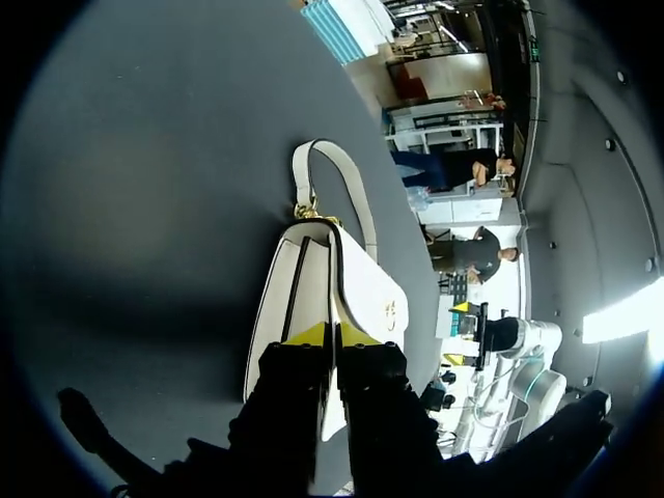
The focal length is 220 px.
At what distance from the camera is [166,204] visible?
0.295 feet

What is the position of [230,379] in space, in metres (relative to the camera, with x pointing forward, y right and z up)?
(0.115, -0.067, -0.088)

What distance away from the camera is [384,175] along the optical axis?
0.38 meters

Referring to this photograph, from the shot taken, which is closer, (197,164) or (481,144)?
(197,164)

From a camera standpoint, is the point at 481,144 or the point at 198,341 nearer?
the point at 198,341

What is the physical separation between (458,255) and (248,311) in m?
3.16

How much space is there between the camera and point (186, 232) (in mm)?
101

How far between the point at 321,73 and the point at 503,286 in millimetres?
5864

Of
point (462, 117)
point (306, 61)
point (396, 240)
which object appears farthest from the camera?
point (462, 117)

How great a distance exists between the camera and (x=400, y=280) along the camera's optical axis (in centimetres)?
44.7

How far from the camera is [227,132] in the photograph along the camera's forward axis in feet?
0.39

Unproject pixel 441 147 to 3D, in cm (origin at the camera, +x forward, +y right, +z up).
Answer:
(311.0, 184.8, 166.8)

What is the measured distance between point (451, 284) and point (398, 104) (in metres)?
4.17

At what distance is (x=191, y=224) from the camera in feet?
0.34

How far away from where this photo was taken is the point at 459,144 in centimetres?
290.2

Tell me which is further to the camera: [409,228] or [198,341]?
[409,228]

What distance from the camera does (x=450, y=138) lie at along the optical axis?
9.356 ft

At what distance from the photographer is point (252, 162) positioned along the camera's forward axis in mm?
140

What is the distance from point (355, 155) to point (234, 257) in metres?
0.22

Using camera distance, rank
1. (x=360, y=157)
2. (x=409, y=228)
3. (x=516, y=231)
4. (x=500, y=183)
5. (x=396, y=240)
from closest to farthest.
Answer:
1. (x=360, y=157)
2. (x=396, y=240)
3. (x=409, y=228)
4. (x=500, y=183)
5. (x=516, y=231)

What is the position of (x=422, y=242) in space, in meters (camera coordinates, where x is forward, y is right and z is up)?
(0.721, 0.317, 0.015)

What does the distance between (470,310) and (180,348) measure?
1.543ft

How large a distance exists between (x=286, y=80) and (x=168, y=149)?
139mm
